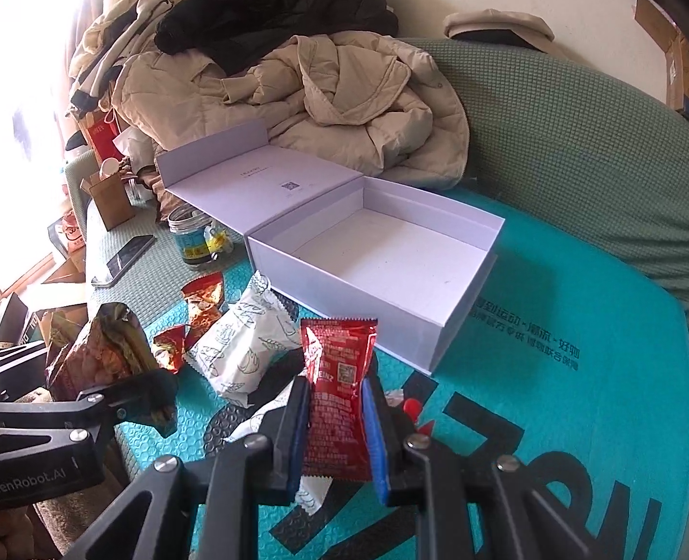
<question>Which would the camera see as farther away: the point at (x=574, y=426) or the point at (x=463, y=109)?</question>
<answer>the point at (x=463, y=109)</answer>
<question>distance from camera to the point at (x=284, y=317)? Give it in inches.</question>
<answer>9.6 inches</answer>
<question>Which is the more distant of the point at (x=354, y=94) and the point at (x=261, y=444)?</question>
<answer>the point at (x=354, y=94)</answer>
<question>Estimate the camera's range to the point at (x=344, y=403). Give it in inches.</question>
<answer>4.5 inches</answer>
<question>How far apart are the point at (x=406, y=324) and the point at (x=574, y=426) in real space, point to point? Give it in inches.</question>
<answer>7.2 inches</answer>
<question>How far into the scene is the point at (x=406, y=324), counting from the camera? Give it in inches.</question>
<answer>8.7 inches</answer>
